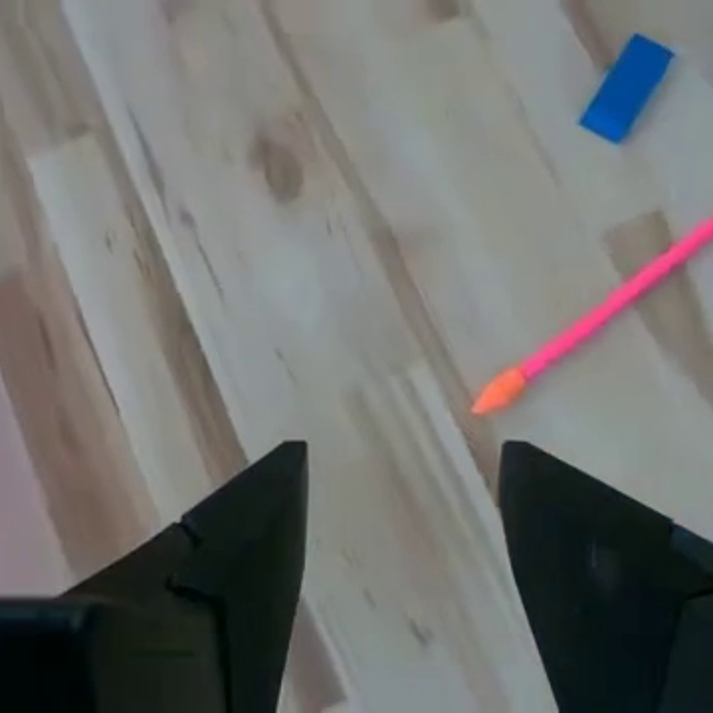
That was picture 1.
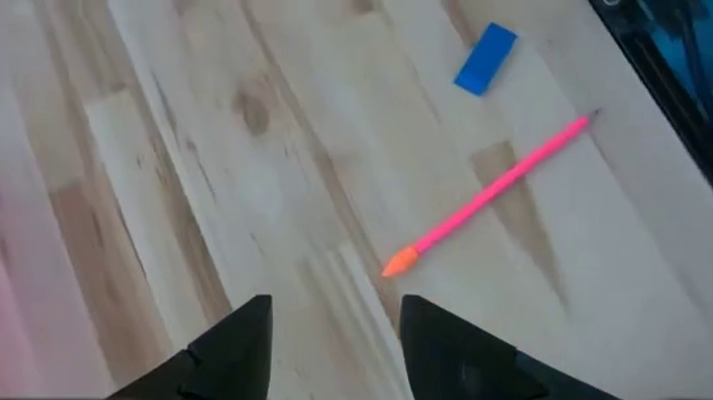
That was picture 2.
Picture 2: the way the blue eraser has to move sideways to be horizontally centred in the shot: left.
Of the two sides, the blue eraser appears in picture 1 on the right.
